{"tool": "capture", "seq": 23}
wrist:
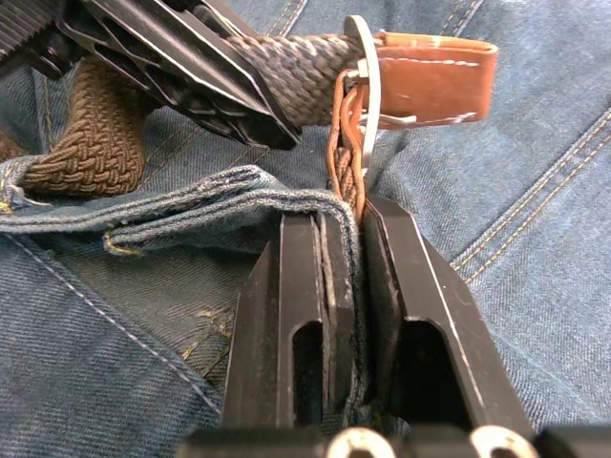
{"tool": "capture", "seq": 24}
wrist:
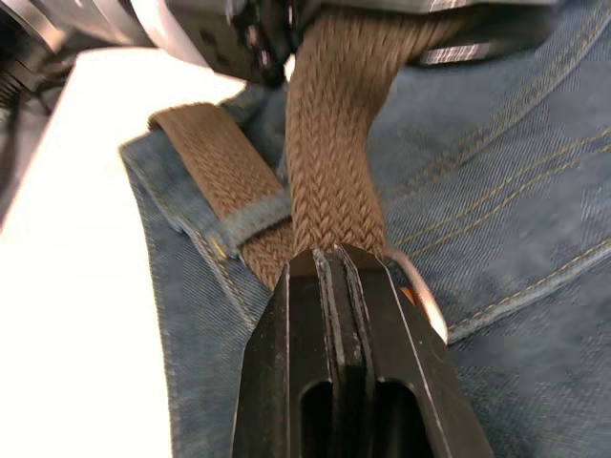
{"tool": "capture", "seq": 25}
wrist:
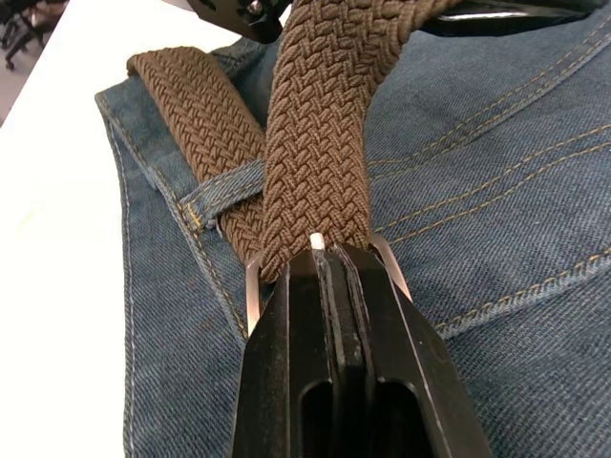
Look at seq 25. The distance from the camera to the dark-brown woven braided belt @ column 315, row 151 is 10.0 cm.
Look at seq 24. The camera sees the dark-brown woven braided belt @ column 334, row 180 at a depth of 10.1 cm.
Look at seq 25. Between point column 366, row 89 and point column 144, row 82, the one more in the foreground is point column 366, row 89.
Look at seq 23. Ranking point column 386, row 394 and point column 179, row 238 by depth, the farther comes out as point column 179, row 238.
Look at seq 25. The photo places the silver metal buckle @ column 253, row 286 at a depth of 9.6 cm.
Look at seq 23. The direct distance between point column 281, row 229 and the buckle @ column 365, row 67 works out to 4.8 cm.
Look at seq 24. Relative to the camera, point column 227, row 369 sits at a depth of 11.7 cm.
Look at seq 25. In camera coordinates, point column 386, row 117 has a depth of 15.6 cm.
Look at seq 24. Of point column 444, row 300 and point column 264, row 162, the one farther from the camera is point column 264, row 162.
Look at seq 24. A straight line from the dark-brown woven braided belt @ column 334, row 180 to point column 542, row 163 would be 8.5 cm long.
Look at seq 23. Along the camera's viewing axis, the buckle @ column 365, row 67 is 9.2 cm out.
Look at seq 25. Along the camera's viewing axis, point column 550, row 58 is 15.6 cm out.
